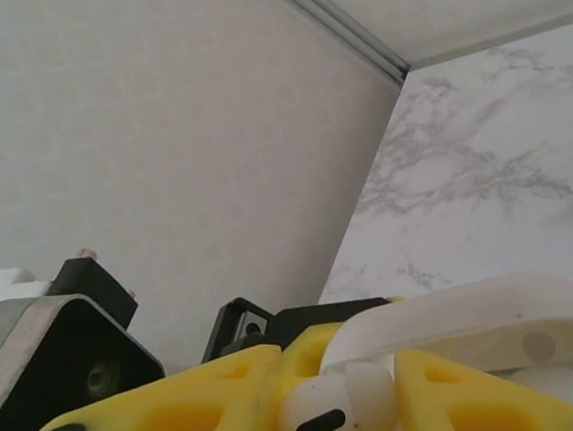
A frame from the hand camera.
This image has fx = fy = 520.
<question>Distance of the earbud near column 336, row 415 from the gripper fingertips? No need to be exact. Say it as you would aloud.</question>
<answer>One centimetre.</answer>
